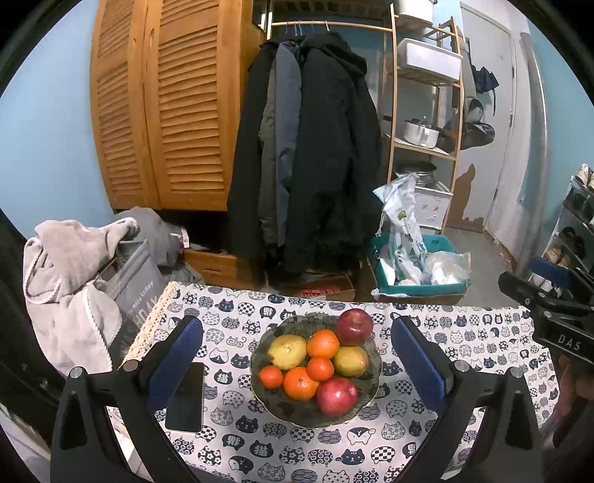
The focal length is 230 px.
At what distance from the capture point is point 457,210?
1553mm

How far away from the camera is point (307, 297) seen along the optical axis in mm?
875

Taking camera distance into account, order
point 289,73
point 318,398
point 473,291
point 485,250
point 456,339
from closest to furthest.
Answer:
point 318,398
point 456,339
point 289,73
point 473,291
point 485,250

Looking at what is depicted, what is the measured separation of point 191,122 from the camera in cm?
61.2

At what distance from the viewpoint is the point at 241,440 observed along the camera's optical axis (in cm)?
28.4

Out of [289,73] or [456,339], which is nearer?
[456,339]

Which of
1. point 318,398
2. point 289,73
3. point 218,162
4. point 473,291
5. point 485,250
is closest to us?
point 318,398

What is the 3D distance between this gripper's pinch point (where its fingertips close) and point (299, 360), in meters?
0.313

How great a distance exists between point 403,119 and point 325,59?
62.2 cm

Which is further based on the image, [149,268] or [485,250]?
[485,250]

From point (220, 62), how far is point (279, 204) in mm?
495

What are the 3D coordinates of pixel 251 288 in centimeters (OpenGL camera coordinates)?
(-19.6, -16.8, -99.7)

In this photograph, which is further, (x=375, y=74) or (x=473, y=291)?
(x=473, y=291)

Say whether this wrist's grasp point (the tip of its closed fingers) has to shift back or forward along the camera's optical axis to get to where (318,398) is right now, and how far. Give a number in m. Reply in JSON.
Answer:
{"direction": "forward", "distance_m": 0.188}

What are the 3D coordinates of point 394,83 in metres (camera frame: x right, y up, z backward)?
(0.361, 0.606, -0.605)

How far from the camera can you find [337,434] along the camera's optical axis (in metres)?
0.302

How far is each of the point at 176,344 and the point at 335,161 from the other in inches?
23.11

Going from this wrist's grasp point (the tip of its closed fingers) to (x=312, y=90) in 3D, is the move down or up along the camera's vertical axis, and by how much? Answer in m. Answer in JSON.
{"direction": "up", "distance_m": 0.460}

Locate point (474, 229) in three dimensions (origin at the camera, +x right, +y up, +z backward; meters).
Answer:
(1.631, 0.194, -1.600)

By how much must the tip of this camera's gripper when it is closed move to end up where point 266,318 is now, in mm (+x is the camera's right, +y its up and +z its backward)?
(-68, -122, -380)

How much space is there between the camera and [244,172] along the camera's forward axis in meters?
0.634

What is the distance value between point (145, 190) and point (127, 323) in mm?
587

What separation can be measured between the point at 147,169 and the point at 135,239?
0.288 meters

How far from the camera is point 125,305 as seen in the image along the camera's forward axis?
0.443m

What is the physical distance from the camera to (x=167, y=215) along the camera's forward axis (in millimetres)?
924

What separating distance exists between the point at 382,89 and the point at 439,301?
3.081 ft

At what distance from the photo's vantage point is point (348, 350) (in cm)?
38.5
